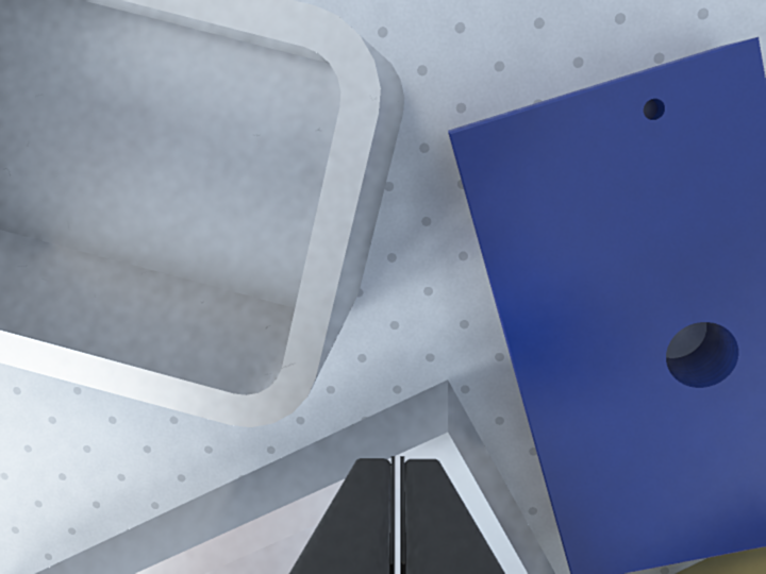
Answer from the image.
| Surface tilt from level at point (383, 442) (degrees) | 90 deg |
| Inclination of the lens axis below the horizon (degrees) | 75 deg |
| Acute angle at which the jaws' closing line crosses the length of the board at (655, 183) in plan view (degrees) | 73 deg |
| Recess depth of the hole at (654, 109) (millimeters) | 5 millimeters |
